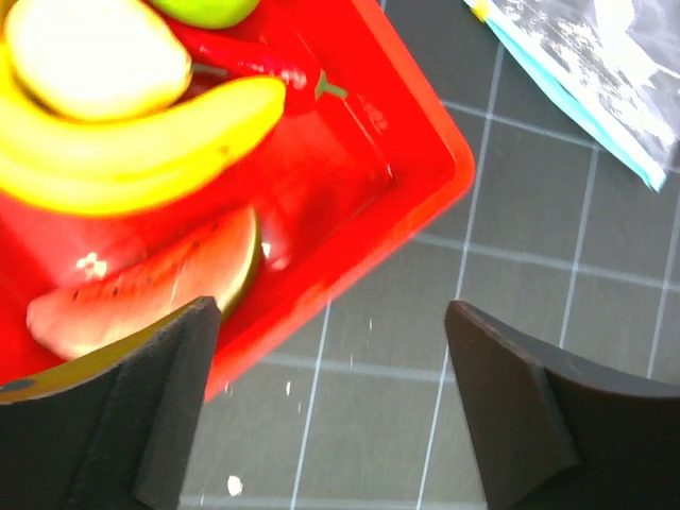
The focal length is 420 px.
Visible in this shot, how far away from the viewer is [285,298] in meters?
0.241

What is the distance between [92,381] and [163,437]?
0.114ft

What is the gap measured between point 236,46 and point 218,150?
0.074 metres

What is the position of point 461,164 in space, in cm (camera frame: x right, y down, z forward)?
(7.1, -5.5, 24.5)

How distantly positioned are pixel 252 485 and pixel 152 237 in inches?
7.62

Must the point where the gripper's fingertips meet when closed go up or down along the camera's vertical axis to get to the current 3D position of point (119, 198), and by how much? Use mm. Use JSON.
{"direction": "up", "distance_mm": 49}

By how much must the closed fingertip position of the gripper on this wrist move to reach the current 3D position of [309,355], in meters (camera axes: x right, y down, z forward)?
(-0.020, 0.055, 0.162)

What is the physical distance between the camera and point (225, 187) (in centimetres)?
28.9

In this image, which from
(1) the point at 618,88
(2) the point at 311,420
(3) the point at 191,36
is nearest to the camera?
(3) the point at 191,36

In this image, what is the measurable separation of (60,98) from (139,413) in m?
0.193

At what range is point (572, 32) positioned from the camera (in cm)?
32.5

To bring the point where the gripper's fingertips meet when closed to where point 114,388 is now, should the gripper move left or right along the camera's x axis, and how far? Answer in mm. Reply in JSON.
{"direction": "left", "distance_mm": 40}

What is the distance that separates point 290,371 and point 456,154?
7.47 inches

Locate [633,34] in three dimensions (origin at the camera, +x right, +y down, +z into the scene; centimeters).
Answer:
(24.7, -18.8, 34.8)

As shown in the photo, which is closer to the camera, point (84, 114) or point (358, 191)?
point (84, 114)

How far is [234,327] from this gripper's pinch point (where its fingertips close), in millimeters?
114

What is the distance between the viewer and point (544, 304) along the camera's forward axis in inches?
14.05

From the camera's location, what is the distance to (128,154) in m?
0.209

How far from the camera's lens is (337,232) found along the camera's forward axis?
1.004 feet

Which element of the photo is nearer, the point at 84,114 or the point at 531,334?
the point at 84,114

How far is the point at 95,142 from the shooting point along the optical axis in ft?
0.671

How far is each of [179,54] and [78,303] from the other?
6.24 inches

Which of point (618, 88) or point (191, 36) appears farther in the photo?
point (618, 88)

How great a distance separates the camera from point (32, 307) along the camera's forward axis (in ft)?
0.825

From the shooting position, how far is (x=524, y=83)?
342 mm

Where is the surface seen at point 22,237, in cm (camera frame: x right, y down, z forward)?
(-20.2, -1.3, 26.1)

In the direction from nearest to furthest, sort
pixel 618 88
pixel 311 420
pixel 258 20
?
1. pixel 258 20
2. pixel 311 420
3. pixel 618 88
